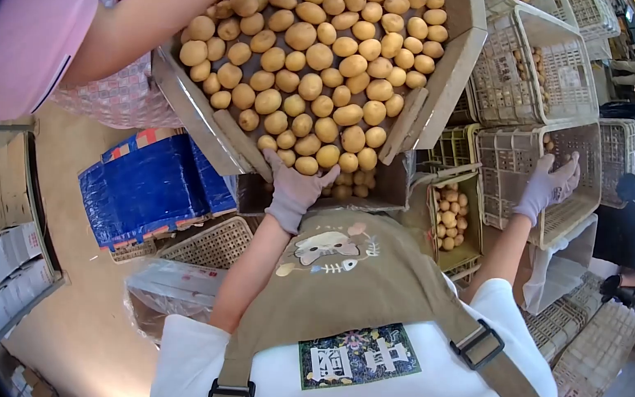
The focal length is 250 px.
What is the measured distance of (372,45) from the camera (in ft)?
1.244

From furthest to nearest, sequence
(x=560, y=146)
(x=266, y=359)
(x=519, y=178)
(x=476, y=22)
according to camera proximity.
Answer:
(x=560, y=146) > (x=519, y=178) > (x=476, y=22) > (x=266, y=359)

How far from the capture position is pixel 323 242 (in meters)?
0.350

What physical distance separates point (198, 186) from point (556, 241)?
1.268 meters

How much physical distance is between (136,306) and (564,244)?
1.579 metres

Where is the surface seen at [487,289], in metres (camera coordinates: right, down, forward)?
(0.230, 0.129, 0.275)

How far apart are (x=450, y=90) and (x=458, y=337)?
374 millimetres

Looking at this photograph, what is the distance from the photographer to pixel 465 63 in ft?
1.127

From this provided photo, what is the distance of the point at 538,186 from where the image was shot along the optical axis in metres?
0.299

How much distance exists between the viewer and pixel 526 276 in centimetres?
60.3

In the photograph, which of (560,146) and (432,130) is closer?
(432,130)

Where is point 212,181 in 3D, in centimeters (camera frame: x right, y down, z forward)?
(-37.1, -5.7, 83.9)

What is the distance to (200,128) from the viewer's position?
1.155ft

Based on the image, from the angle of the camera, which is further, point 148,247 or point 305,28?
point 148,247

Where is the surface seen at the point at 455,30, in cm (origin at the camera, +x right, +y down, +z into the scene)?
(26.0, -32.9, 35.9)

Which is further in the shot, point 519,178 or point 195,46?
point 519,178

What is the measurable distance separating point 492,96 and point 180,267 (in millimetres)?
1377

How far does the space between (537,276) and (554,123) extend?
479 millimetres

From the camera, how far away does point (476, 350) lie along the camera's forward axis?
15.5 cm

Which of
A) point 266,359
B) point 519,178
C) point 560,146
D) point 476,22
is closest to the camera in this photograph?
point 266,359

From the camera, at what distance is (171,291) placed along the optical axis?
2.523ft

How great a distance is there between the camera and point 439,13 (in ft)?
1.186

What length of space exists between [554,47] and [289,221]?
1343 millimetres
